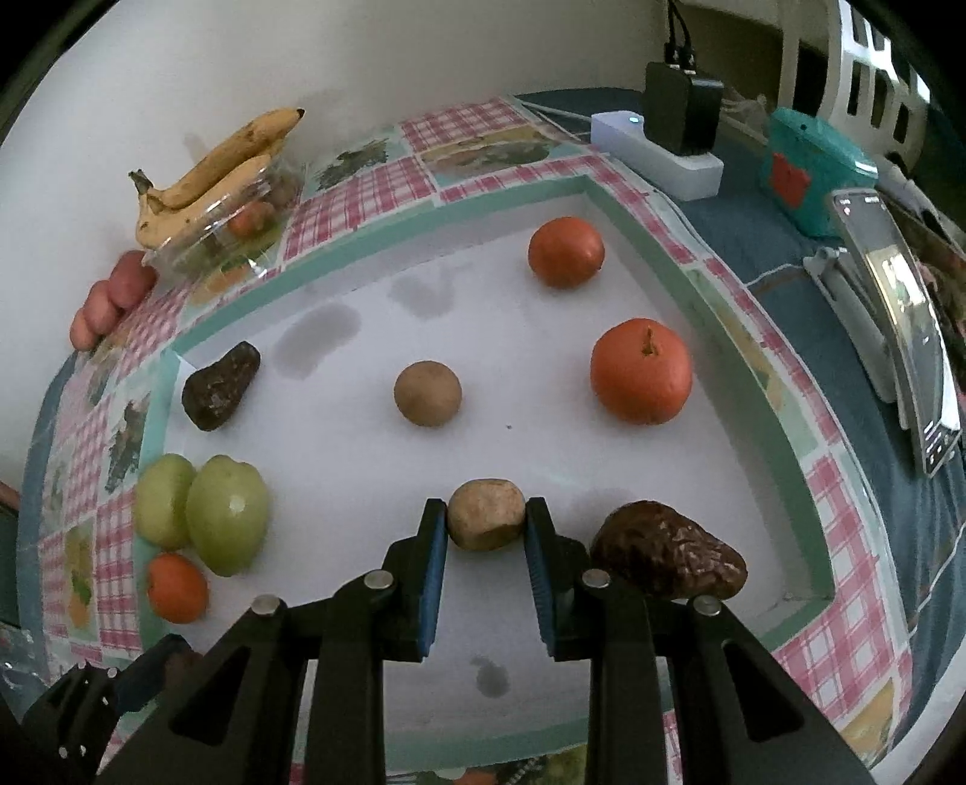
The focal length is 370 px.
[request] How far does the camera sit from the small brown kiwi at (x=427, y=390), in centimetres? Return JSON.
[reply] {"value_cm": 13.8}
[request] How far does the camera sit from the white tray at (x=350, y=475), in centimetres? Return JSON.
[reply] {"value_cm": 15.1}
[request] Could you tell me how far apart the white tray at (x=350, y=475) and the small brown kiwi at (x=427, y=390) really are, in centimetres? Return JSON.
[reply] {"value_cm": 5.2}
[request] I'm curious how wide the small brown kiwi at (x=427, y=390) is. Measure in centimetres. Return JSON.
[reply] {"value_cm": 2.7}
